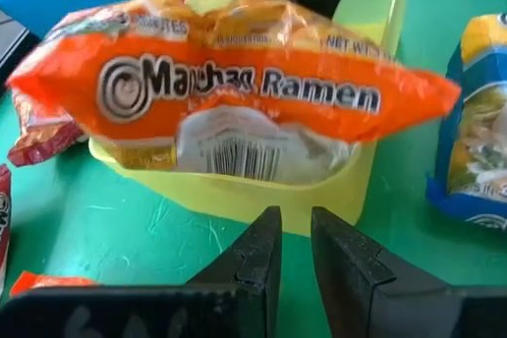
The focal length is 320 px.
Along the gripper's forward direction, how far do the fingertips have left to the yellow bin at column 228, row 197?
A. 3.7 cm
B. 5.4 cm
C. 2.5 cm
A

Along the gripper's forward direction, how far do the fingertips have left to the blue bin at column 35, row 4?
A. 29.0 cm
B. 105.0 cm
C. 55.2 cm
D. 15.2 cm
A

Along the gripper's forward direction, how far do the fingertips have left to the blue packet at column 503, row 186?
1.1 cm

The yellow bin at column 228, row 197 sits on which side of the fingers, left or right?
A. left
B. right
A

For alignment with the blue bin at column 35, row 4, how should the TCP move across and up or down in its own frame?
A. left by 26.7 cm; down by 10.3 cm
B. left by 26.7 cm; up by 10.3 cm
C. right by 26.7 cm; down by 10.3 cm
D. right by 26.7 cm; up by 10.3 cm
B

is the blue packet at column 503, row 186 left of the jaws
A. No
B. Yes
A

